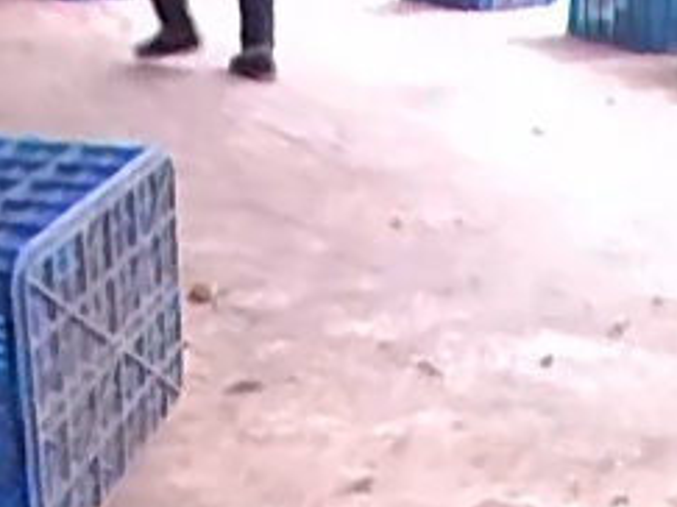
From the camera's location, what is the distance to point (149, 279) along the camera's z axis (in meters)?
1.834

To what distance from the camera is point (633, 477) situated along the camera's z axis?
1.839 m

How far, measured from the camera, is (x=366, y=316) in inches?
92.70

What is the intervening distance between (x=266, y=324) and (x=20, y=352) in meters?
0.808

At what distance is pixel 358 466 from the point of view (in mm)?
1881

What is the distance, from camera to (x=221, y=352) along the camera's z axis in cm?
233.6

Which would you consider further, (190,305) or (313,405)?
(190,305)

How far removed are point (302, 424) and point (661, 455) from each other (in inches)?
18.16

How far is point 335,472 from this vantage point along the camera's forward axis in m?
1.907

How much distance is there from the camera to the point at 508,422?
2012mm

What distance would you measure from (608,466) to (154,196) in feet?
2.075

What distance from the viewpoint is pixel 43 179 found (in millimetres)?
1760

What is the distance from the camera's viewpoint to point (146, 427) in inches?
73.89

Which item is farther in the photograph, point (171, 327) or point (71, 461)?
point (171, 327)

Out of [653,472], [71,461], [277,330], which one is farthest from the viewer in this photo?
[277,330]

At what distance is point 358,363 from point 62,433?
69.2cm

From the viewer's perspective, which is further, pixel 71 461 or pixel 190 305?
pixel 190 305

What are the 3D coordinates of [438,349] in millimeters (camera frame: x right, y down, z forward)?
(141, 135, 2182)

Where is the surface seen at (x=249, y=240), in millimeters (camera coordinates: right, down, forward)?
(-163, -22, 2854)

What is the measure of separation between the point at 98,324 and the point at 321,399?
1.530 feet

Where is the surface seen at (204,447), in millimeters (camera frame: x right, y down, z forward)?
(-176, 255, 2031)

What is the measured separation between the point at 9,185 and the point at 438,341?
28.48 inches

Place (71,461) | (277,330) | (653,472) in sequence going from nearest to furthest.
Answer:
(71,461) → (653,472) → (277,330)
